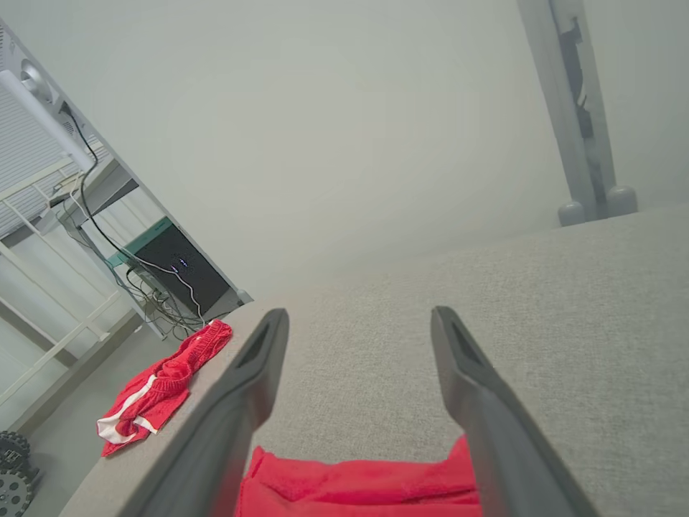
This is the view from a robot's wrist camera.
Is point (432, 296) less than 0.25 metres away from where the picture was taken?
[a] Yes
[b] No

b

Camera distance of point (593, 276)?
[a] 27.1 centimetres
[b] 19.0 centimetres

a

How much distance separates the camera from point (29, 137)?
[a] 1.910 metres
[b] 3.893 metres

a

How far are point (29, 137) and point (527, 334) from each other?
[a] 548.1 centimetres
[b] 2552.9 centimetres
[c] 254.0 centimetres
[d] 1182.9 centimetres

c

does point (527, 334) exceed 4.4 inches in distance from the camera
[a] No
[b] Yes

b

